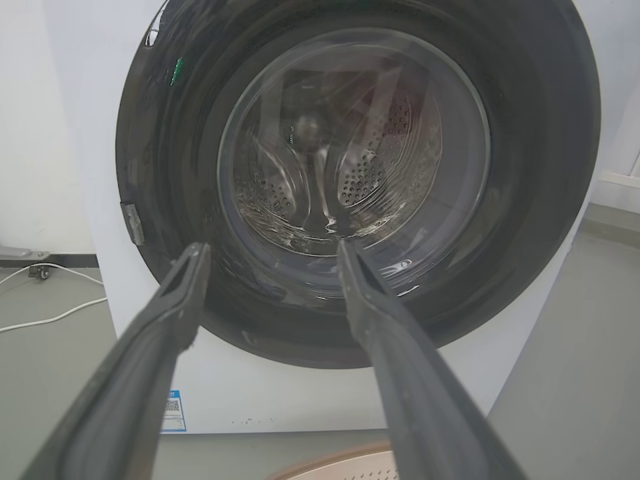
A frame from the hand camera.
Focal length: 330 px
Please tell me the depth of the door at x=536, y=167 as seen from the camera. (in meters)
0.363 m
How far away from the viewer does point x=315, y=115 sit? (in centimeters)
37.3 cm
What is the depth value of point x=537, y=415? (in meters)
0.691 m
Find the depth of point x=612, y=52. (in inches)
13.7 in
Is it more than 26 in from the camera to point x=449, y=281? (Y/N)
N
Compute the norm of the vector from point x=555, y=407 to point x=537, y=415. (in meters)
0.050 m
